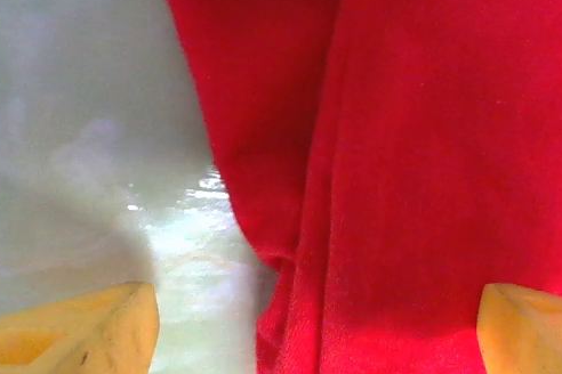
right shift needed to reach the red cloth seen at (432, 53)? yes
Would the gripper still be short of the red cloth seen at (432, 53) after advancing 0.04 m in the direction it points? no
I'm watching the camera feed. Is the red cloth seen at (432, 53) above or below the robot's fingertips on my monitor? above
